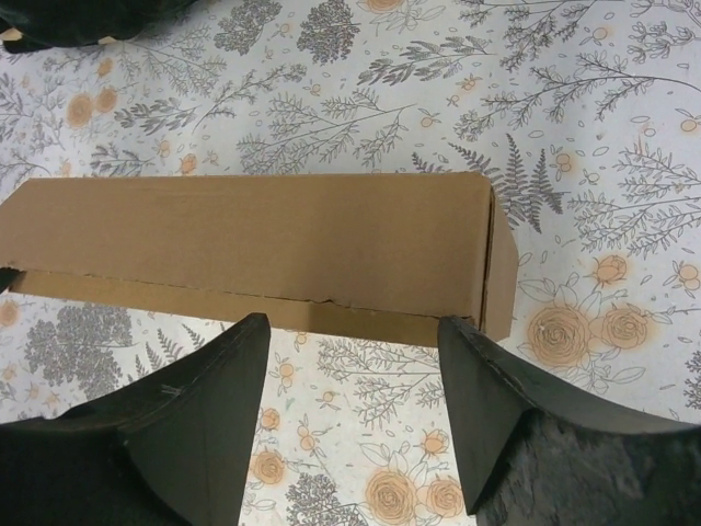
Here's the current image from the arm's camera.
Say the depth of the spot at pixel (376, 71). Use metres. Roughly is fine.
approximately 0.40 metres
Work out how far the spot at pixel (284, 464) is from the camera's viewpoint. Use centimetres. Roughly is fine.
approximately 39 centimetres
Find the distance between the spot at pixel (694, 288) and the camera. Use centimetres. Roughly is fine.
approximately 30 centimetres
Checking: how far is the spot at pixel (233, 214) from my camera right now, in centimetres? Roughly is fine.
approximately 21 centimetres
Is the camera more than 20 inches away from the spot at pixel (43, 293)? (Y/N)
N
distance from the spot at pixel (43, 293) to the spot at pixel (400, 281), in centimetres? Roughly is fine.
approximately 19 centimetres
